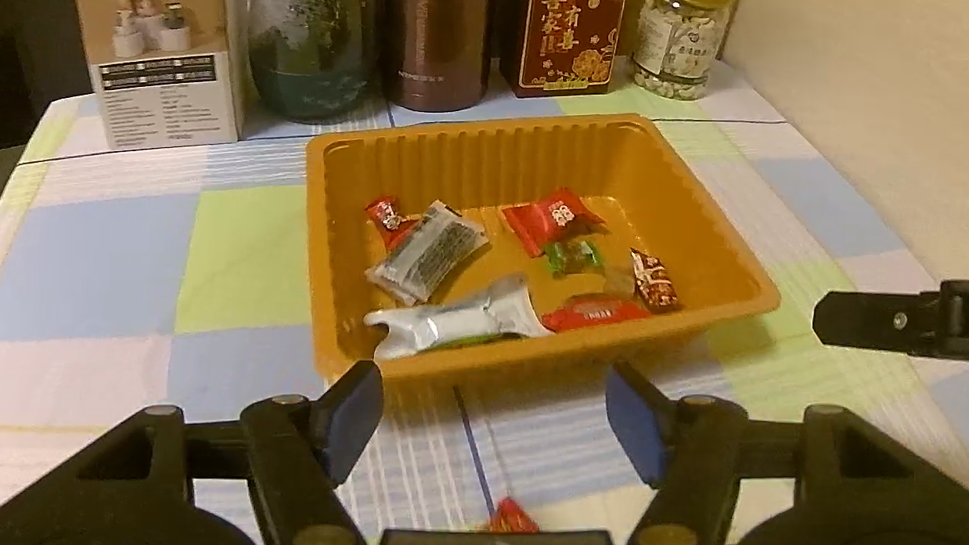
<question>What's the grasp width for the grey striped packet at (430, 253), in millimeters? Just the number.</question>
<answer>40</answer>
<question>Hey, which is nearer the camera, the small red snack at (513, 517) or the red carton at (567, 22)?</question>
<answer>small red snack</answer>
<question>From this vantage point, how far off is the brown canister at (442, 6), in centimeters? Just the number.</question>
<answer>49.3</answer>
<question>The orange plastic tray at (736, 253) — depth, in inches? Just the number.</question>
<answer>14.0</answer>
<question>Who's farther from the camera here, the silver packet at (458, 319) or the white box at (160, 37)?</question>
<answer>white box</answer>
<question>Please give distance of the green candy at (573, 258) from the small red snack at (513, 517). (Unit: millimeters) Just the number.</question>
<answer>194</answer>
